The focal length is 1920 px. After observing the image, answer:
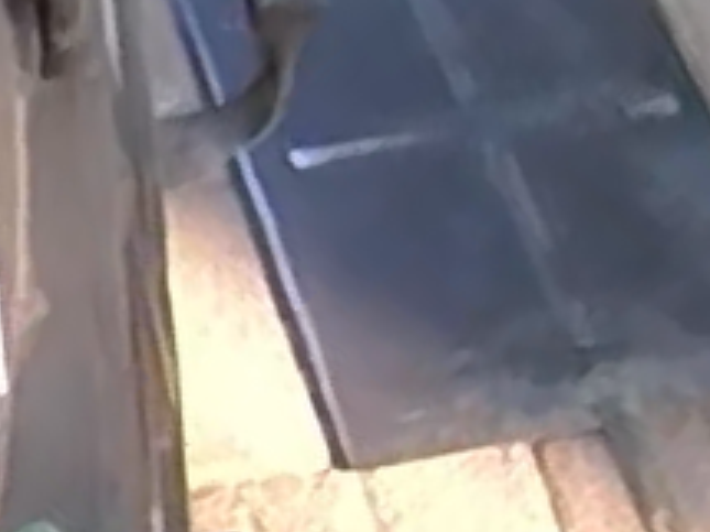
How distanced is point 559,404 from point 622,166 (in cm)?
18.5

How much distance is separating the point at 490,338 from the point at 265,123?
0.282 meters

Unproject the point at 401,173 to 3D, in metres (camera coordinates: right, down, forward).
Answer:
(0.027, -0.055, 1.150)

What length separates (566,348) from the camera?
1.104 m

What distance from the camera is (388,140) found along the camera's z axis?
1.165 metres

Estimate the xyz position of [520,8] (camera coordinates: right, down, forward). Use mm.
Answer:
(110, -171, 1285)

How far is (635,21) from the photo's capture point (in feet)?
4.165

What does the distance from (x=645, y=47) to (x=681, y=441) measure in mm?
290

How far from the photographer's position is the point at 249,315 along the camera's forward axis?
1.103m

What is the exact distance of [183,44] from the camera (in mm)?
1189

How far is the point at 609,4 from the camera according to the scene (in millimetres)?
1284

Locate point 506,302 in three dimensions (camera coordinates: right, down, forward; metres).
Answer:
(0.087, 0.021, 1.113)

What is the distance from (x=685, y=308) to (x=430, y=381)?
0.574ft

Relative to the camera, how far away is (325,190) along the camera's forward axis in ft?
3.719

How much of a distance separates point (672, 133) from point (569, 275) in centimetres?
12.2

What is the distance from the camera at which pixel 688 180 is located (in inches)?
46.85

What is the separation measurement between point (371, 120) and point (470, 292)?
13.9 cm

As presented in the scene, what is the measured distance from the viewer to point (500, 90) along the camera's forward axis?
1220mm
